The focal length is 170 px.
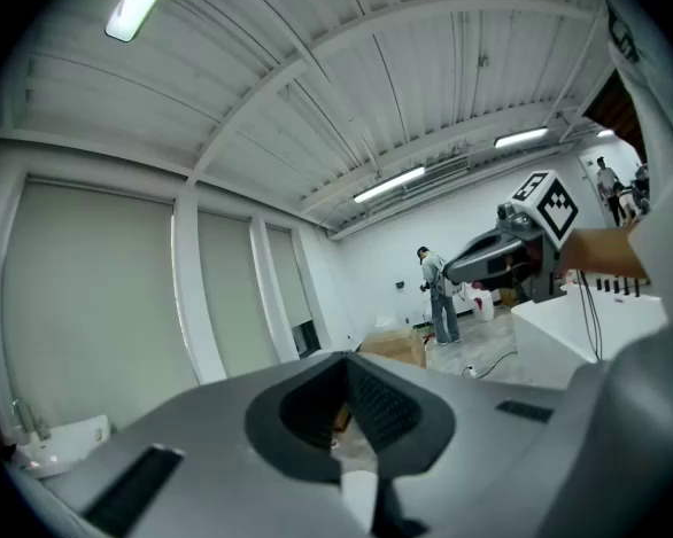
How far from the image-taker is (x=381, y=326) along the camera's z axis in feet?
10.004

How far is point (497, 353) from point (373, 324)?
2.567m

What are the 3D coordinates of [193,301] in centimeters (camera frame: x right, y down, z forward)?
(-120.6, 27.0, 123.1)

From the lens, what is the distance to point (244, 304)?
1796 mm

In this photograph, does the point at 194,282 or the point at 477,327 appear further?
the point at 477,327

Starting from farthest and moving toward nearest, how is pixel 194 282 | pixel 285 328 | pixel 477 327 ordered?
1. pixel 477 327
2. pixel 285 328
3. pixel 194 282

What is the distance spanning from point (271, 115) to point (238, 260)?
156.6 centimetres

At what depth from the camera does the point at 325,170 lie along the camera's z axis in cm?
219.8

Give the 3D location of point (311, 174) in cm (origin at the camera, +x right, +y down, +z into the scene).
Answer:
(-35.0, -129.6, 220.5)

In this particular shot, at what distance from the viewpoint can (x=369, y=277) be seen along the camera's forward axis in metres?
3.816

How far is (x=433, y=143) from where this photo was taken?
1.800 metres

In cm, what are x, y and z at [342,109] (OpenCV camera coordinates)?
(4.1, -158.5, 135.3)

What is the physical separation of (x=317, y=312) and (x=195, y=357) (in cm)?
182.8

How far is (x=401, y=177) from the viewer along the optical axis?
87.50 inches

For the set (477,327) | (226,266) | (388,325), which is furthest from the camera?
(388,325)

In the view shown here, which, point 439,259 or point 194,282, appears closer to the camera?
point 194,282

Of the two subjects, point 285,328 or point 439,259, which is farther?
point 439,259

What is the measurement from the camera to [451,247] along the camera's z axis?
3.073 m

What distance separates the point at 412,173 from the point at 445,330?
7.824ft

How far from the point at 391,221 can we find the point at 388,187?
4.326 ft

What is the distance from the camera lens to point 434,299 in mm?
2272

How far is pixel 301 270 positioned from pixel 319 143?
1875 millimetres

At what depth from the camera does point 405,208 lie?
10.641 ft
